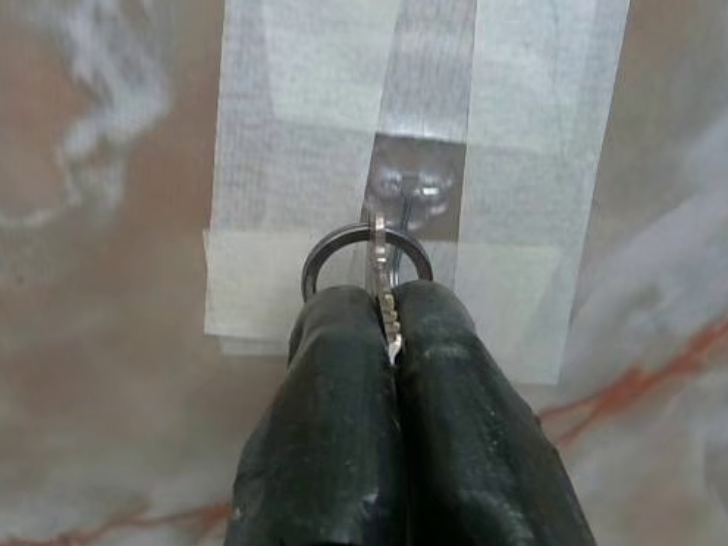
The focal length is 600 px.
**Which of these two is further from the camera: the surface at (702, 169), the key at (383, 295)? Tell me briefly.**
The surface at (702, 169).

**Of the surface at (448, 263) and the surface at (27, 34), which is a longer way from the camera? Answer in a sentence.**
The surface at (448, 263) is further.

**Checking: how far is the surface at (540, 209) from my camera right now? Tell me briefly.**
Estimated at 14.5 centimeters.

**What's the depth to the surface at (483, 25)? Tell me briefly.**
Somewhere near 12.2 centimeters.

